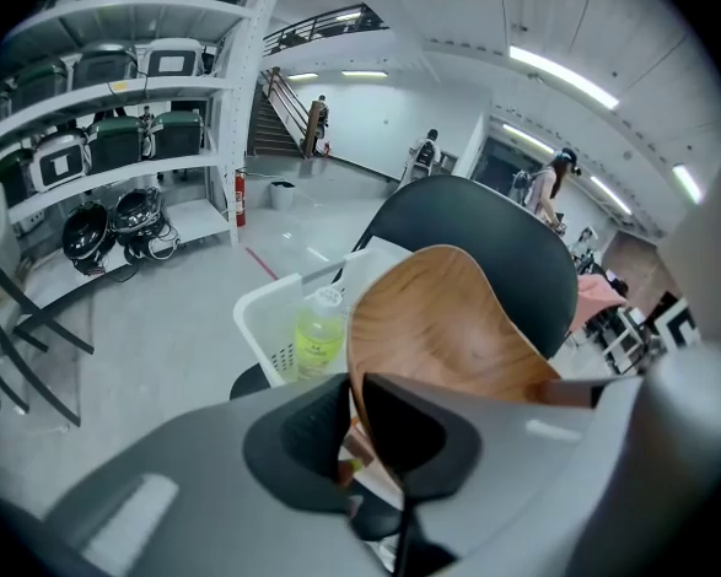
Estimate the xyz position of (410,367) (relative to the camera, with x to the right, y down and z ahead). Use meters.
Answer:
(0.053, 0.083, 0.183)

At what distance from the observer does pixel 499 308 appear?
0.21m

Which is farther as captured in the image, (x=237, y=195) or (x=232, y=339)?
(x=237, y=195)

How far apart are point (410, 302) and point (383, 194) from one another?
12.350ft

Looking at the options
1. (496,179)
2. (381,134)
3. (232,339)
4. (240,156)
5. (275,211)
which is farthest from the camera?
(496,179)

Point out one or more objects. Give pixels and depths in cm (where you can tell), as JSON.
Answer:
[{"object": "staircase", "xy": [284, 103]}, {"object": "fire extinguisher", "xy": [241, 198], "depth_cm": 119.6}]

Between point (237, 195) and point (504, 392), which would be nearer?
point (504, 392)

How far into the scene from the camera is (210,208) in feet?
3.62

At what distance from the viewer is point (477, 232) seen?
307 mm

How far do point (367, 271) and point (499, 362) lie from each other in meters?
0.24

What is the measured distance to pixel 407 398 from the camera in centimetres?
7.2

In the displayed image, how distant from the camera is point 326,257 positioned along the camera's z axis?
1371 millimetres

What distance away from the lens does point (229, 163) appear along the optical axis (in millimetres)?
793

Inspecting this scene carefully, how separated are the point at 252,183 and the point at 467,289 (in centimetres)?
199.2

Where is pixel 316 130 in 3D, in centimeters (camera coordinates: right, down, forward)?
(-93.6, -340.1, 316.6)

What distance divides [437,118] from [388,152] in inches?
51.06

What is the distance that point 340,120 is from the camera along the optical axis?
3746 mm

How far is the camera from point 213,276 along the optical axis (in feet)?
2.94
